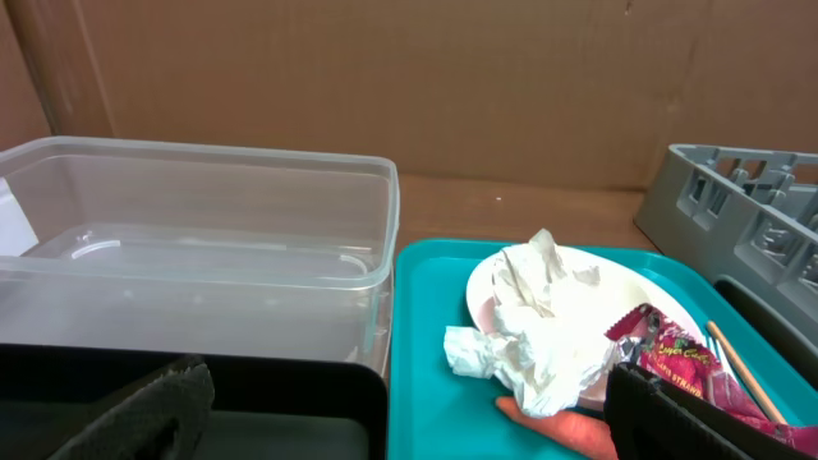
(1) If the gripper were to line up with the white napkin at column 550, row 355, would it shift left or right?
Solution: right
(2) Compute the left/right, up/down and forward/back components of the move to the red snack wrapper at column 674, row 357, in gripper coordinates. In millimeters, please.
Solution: 148mm right, 92mm down, 105mm forward
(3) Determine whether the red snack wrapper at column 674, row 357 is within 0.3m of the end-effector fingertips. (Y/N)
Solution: Y
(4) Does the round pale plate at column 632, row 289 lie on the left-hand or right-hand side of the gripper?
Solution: right
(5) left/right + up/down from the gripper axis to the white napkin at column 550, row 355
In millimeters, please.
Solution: 83mm right, 100mm down
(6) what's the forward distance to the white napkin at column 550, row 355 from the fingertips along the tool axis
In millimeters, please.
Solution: approx. 115mm
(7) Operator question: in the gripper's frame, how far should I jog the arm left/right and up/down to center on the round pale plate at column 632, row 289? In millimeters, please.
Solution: 203mm right, 141mm down
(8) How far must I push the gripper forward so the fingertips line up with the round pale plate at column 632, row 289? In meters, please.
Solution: approx. 0.244m
